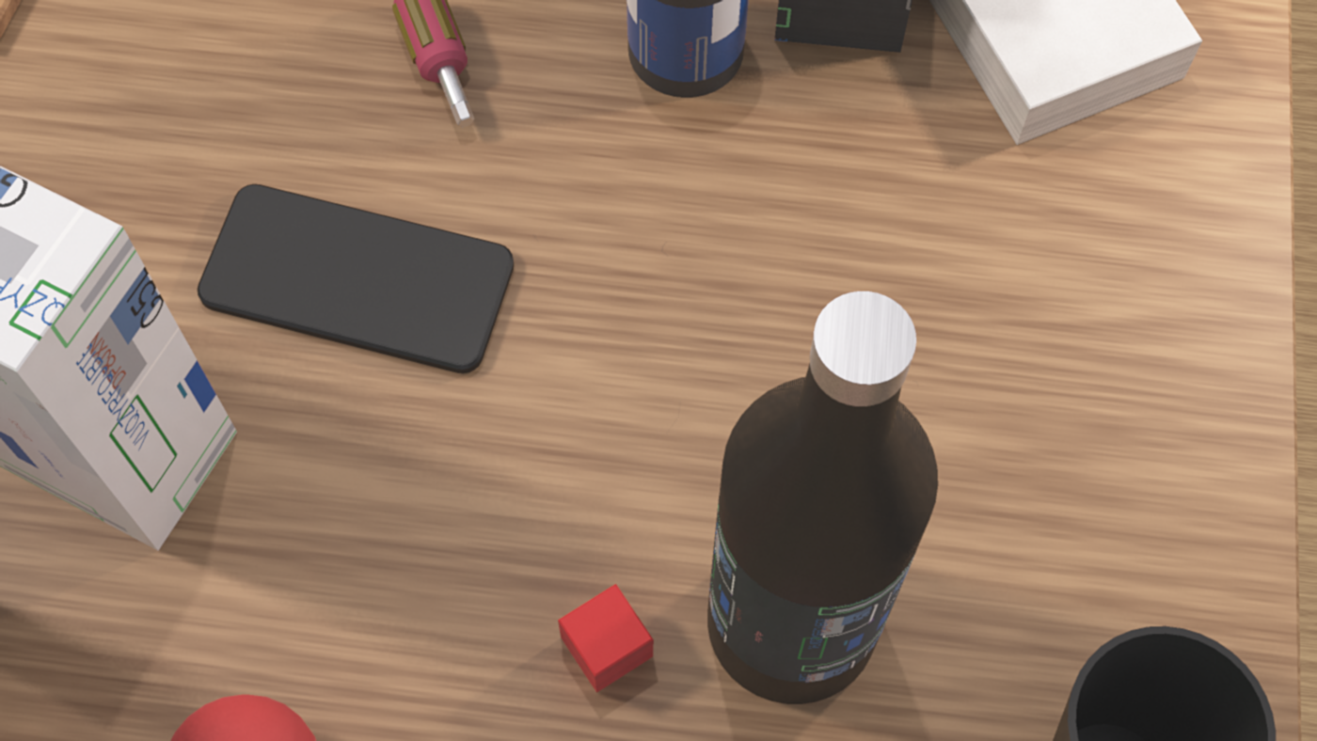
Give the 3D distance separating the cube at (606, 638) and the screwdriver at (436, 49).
Close to 31.1 cm.
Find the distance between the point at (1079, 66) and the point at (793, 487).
~37.5 cm
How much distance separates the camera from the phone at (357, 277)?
About 87.3 cm.
